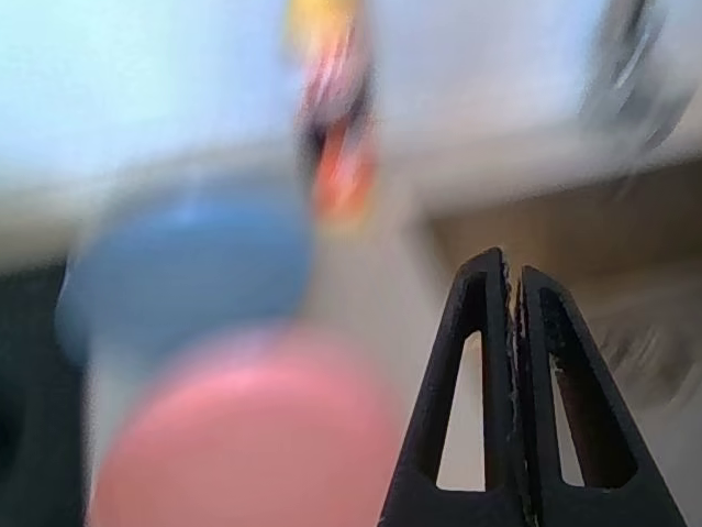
Operator: Pick the nearer of the round pink plate at (246, 463) and pixel (548, 144).
Robot: The round pink plate at (246, 463)
Operator: Pick the nearer of pixel (644, 288) and pixel (242, 90).
Robot: Pixel (242, 90)
Operator: Pick the nearer of pixel (181, 391) and pixel (99, 212).
Robot: Pixel (181, 391)
Operator: Pick the nearer of pixel (324, 19) and pixel (407, 22).
Robot: Pixel (324, 19)
